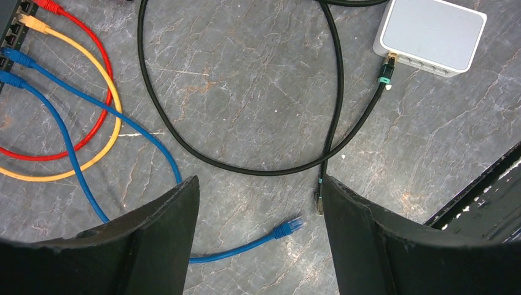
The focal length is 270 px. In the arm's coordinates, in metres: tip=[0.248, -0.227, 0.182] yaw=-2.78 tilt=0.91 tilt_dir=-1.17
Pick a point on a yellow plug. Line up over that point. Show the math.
Yellow plug: pixel (29, 21)
Going straight down, the gripper lands at: (271, 168)
Error right in the image ≈ -0.280 m
Error up in the image ≈ 0.174 m
Image right, in the arm's axes = (cos(yaw), sin(yaw)) = (cos(-2.78), sin(-2.78)) = (-0.935, -0.354)
Image up, in the arm's axes = (-sin(yaw), cos(yaw)) = (0.354, -0.935)
Move = error right × image right + error up × image up = -0.280 × (-0.935, -0.354) + 0.174 × (0.354, -0.935) = (0.323, -0.064) m
Target = tip + move = (0.248, -0.227) + (0.323, -0.064) = (0.571, -0.291) m
Length of the move = √(0.323² + (-0.064)²) = 0.329 m
Already lined up (within 0.02 m)? 0.329 ≥ 0.02, so no
